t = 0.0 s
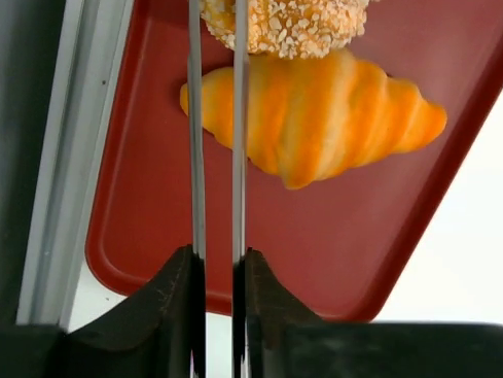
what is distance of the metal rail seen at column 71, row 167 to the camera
approx. 28.1 cm
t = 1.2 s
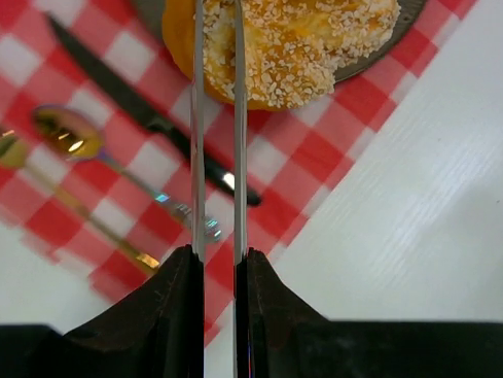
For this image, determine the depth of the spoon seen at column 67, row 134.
approx. 29.1 cm
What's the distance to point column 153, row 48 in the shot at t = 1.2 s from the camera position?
approx. 30.7 cm
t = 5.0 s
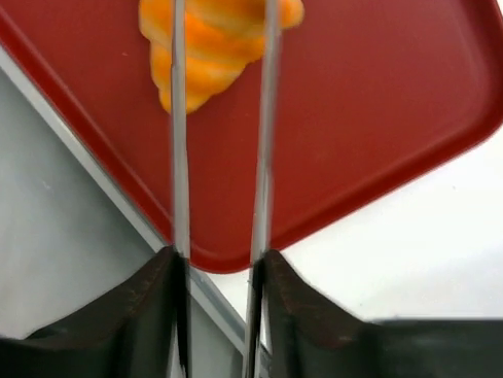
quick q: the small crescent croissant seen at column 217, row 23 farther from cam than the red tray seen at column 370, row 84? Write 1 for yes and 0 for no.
0
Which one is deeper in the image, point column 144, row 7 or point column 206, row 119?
point column 206, row 119
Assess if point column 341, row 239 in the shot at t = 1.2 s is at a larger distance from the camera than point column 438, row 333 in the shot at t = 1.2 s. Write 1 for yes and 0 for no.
1
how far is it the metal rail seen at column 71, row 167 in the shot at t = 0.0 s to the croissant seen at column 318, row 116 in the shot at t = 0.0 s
approx. 17.9 cm
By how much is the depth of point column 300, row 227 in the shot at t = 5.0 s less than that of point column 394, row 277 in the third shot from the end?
4.5 cm
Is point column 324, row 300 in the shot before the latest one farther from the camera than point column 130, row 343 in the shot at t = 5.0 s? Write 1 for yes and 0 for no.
1
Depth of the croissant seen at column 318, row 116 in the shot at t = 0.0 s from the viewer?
approx. 20.6 cm
